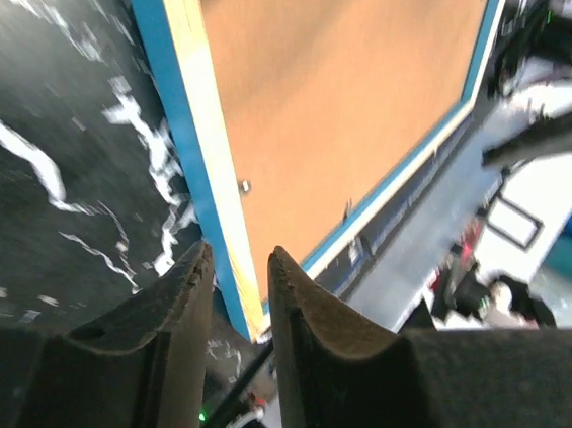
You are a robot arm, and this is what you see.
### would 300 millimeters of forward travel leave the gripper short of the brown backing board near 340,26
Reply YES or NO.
NO.

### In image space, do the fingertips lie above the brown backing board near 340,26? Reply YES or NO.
NO.

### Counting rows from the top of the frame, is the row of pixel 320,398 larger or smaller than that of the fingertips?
Larger.

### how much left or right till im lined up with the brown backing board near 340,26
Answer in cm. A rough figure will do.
right: 5

